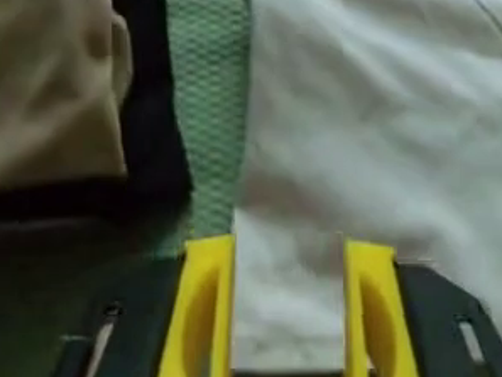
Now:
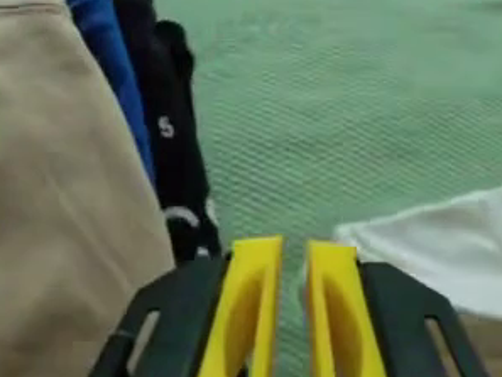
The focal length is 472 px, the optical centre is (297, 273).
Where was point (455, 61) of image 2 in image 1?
out of view
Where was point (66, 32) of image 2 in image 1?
out of view
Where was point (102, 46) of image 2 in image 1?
out of view
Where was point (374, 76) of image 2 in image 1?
out of view
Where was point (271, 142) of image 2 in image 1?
out of view
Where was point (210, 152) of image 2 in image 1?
out of view
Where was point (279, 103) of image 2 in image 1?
out of view
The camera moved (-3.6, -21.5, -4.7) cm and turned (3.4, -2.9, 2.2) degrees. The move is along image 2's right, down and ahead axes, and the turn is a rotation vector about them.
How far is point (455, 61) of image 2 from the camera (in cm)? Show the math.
Match in image 1: out of view, so can't triangulate
Depth ≈ 47.9 cm
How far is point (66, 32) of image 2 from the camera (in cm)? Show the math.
Match in image 1: out of view, so can't triangulate
Depth ≈ 26.3 cm
